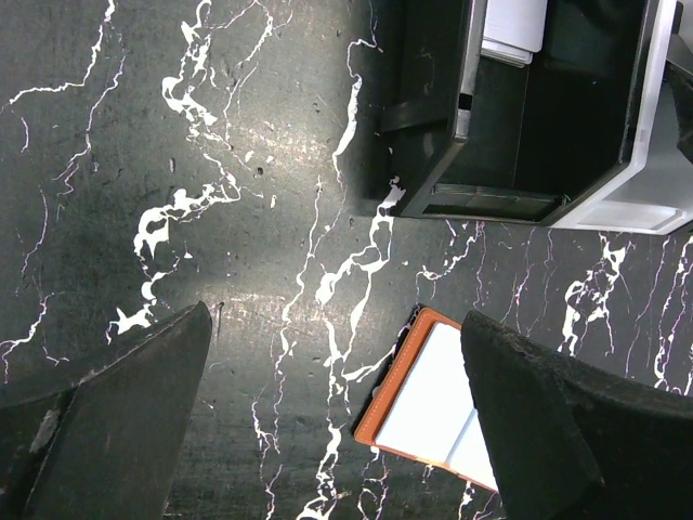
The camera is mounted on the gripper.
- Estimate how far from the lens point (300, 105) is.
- about 10 inches
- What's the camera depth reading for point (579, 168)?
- about 10 inches
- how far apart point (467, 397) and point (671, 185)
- about 8 inches
